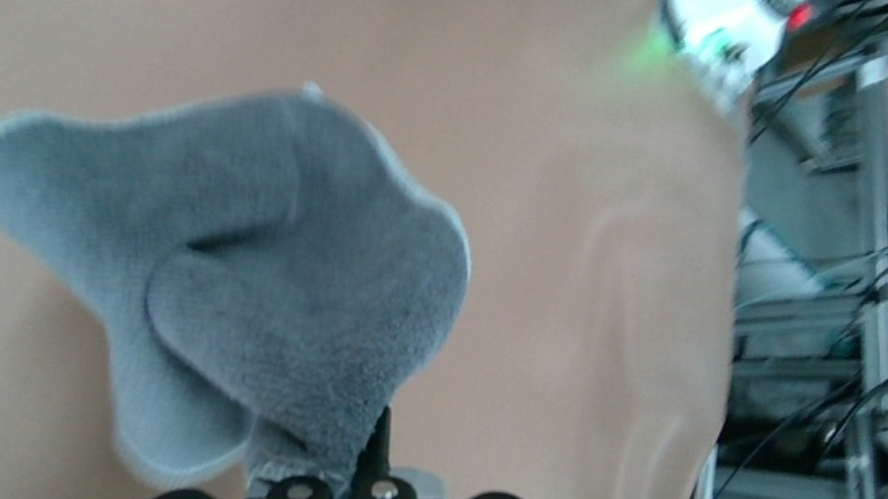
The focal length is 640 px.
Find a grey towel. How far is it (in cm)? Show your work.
Position in the image: (269, 272)
Edge pixels: (207, 103), (236, 457)
Apparent span = sqrt((236 - 207)**2 + (457 - 103)**2) = 355 px
Actual span ~ 9.5 cm
Depth = focal length * actual span / apparent span = 640 * 9.5 / 355 = 17.1 cm
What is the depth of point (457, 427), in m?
0.565
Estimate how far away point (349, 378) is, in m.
0.142
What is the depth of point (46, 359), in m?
0.396
